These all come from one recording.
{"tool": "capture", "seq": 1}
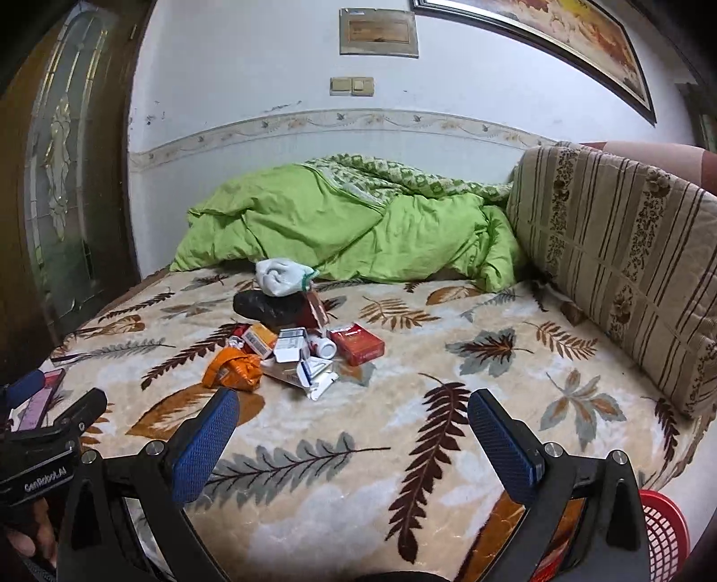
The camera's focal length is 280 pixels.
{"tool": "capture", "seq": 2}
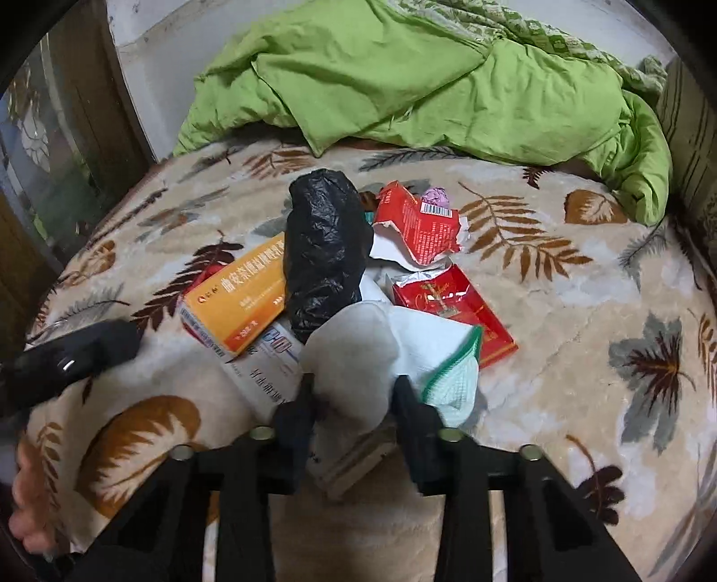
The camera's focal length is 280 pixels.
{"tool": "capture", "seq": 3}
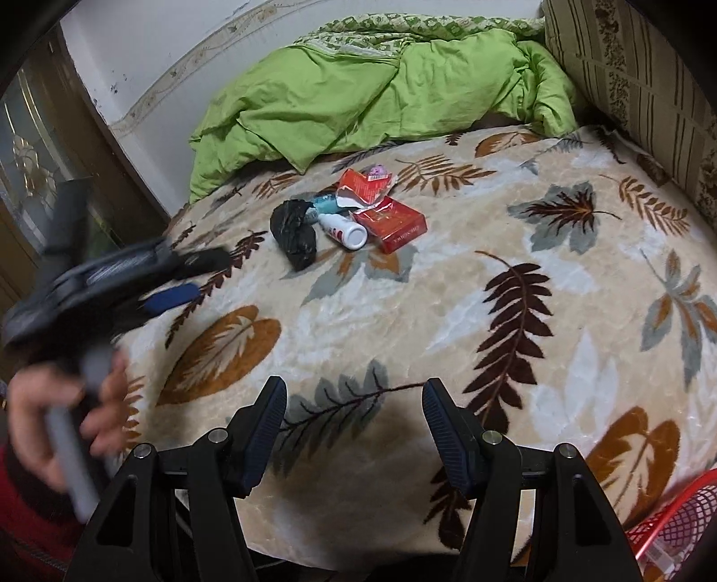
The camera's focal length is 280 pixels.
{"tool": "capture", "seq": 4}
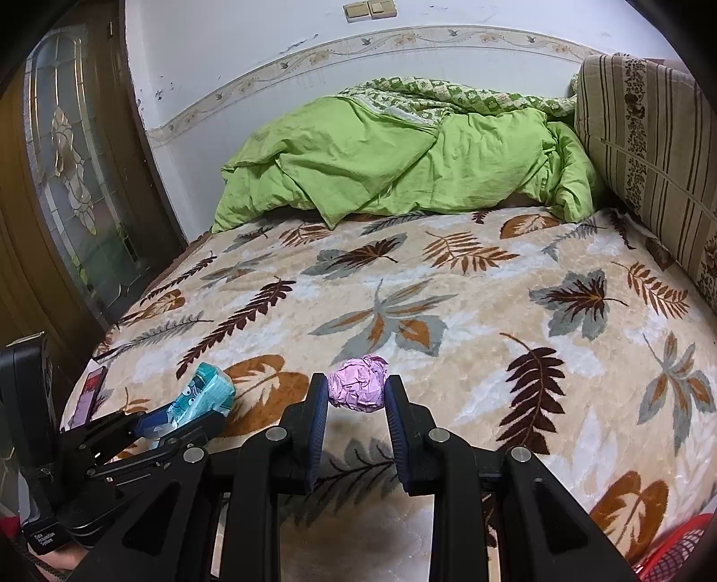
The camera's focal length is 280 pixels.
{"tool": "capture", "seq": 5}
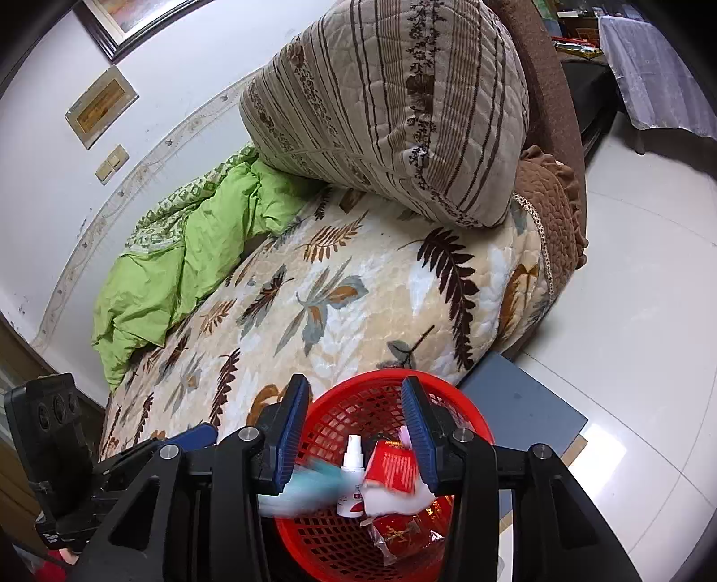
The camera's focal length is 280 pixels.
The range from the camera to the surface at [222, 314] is 60.4 cm.
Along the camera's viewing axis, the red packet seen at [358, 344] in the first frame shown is 40.0 cm out.
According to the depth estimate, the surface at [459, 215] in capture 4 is 55.7 cm from the camera.
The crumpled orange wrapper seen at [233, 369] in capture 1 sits 30.4 cm from the camera.
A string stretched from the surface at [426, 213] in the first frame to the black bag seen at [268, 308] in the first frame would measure 56.4 cm.
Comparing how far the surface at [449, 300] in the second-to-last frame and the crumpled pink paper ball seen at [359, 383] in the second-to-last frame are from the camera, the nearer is the crumpled pink paper ball seen at [359, 383] in the second-to-last frame.
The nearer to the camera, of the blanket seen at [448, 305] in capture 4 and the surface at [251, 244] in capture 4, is the blanket seen at [448, 305] in capture 4.
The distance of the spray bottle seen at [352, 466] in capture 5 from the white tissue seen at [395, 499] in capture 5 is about 8.6 cm.
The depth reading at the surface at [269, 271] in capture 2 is 17.5 cm.
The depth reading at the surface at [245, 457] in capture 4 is 6.3 cm.
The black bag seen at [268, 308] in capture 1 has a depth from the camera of 37.3 cm.
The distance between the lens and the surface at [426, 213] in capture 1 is 74.1 cm.
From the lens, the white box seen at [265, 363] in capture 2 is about 16.4 cm away.
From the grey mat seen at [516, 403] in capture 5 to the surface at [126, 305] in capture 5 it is 106.6 cm.
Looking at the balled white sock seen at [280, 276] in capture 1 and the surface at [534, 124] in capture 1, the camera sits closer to the balled white sock seen at [280, 276] in capture 1.
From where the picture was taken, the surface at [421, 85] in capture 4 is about 58.8 cm away.
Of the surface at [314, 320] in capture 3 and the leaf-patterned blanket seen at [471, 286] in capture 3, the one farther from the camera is the surface at [314, 320] in capture 3.
